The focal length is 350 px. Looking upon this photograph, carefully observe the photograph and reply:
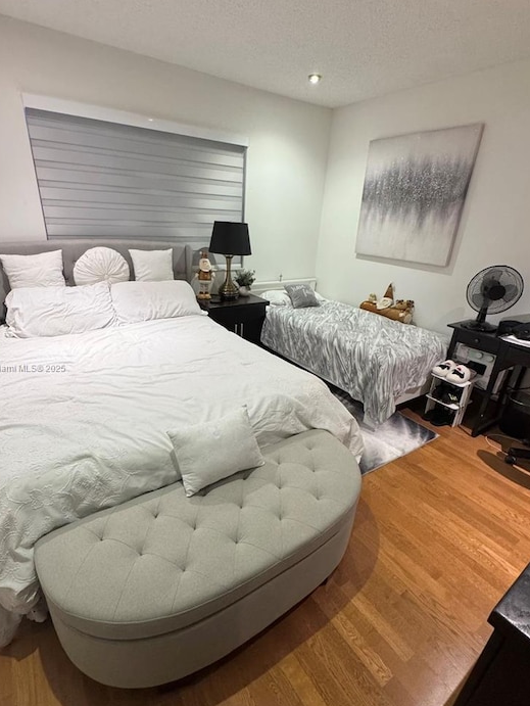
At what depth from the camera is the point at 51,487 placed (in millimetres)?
1120

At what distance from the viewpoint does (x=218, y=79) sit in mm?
3120

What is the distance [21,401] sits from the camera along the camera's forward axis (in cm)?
151

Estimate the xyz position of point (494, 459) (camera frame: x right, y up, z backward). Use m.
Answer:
(1.55, -0.73, -2.35)

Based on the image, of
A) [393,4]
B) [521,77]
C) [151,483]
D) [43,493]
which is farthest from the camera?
[521,77]

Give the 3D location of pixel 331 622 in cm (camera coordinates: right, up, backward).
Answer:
(26, -108, -134)

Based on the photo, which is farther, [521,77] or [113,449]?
[521,77]

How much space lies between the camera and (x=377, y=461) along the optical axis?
2.26 meters

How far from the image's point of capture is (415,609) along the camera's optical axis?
141cm

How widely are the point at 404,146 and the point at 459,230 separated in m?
0.94

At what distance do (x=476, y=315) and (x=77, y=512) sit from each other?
326cm

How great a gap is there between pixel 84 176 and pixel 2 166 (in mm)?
529

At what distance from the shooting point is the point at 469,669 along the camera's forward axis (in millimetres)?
1219

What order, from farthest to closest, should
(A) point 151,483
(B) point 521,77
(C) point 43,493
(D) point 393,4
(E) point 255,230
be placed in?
1. (E) point 255,230
2. (B) point 521,77
3. (D) point 393,4
4. (A) point 151,483
5. (C) point 43,493

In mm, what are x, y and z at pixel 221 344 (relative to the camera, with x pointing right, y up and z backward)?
(-286, 43, -2224)

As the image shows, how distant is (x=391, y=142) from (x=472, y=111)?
2.28 ft

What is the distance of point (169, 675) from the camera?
39.8 inches

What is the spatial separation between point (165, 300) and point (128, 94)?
164 centimetres

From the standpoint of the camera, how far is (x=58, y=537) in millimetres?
1074

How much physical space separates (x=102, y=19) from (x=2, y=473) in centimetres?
273

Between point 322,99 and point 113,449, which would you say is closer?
point 113,449

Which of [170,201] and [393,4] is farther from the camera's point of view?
[170,201]

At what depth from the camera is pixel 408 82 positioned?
3047 mm
